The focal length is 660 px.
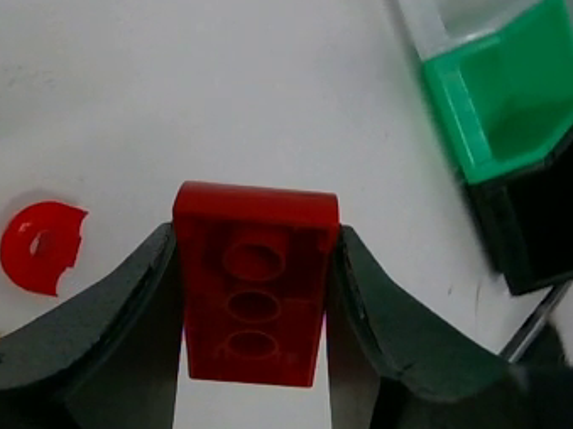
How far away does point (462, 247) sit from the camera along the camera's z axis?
2.060ft

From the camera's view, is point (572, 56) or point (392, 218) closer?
point (392, 218)

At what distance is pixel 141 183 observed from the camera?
1.330 feet

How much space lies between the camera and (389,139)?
0.568 metres

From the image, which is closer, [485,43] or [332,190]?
[332,190]

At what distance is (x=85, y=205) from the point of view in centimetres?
38.0

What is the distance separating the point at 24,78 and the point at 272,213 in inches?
11.14

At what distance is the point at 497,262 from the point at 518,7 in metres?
0.238

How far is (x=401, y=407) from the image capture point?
0.056 meters

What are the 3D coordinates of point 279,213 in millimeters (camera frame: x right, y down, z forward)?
(-1, 0, 127)

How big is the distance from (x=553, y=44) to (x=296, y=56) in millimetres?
307

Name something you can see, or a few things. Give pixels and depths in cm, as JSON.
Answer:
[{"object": "small red plastic brick", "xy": [256, 321], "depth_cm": 14.9}, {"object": "green plastic bins", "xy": [506, 93], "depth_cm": 69.4}]

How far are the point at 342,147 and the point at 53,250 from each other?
0.252 m

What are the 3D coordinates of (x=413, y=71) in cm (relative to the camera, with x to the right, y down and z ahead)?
(11.6, -13.1, 59.7)

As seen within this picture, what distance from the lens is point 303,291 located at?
141 mm

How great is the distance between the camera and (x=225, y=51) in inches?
17.88

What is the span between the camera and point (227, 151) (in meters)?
0.451

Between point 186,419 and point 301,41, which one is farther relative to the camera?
point 301,41
